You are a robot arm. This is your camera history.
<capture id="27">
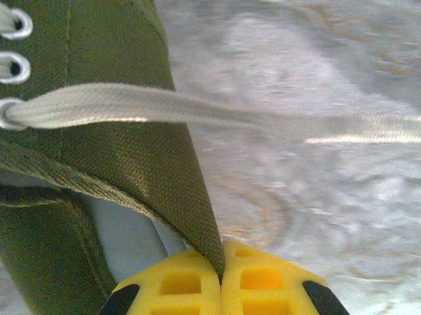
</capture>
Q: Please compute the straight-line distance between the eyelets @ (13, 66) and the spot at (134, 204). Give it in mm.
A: 57
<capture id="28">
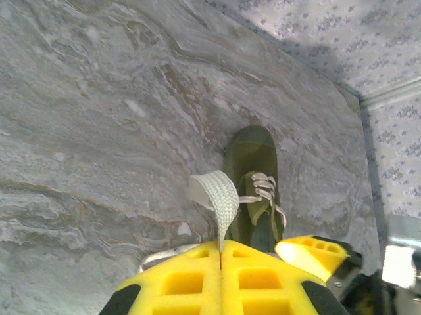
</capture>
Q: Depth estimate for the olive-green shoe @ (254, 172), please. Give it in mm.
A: 391
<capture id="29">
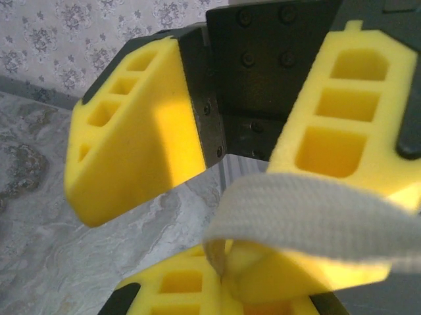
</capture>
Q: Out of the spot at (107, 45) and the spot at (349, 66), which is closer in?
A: spot at (349, 66)
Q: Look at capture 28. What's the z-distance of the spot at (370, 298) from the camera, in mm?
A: 207
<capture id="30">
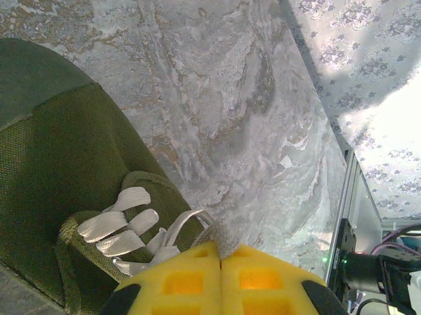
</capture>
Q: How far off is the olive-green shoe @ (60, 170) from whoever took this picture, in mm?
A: 130
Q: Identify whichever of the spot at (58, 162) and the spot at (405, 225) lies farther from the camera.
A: spot at (405, 225)
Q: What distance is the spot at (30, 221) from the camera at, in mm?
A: 122
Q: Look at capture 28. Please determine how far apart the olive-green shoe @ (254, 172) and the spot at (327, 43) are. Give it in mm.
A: 423
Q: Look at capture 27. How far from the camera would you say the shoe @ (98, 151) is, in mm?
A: 75
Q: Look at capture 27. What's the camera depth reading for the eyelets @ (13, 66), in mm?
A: 79
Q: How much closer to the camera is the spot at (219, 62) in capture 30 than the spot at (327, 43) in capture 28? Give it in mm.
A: 302
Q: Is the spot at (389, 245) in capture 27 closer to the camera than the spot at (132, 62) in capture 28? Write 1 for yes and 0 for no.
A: 1
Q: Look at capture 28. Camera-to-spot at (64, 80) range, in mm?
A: 306
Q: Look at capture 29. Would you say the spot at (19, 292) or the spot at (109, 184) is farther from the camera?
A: spot at (19, 292)
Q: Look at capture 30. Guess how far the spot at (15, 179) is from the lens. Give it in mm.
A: 120
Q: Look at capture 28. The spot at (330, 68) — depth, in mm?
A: 699
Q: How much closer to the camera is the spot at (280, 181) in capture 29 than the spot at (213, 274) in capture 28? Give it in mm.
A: 20
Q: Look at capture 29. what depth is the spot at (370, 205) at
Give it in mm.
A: 40
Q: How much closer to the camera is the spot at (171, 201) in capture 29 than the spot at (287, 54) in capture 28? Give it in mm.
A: 171
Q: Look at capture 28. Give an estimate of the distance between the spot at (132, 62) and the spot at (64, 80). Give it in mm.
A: 98
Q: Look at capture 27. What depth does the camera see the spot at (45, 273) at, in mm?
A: 123
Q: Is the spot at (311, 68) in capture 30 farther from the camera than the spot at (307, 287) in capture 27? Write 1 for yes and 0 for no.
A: 1
